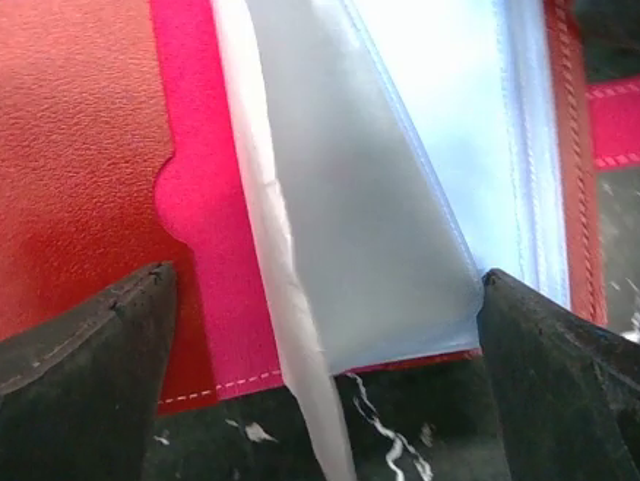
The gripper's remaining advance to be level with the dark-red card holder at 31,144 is 22 mm.
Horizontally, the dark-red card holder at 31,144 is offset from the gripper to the left.
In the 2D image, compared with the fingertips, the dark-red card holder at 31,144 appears higher.
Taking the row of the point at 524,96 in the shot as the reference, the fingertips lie below it.
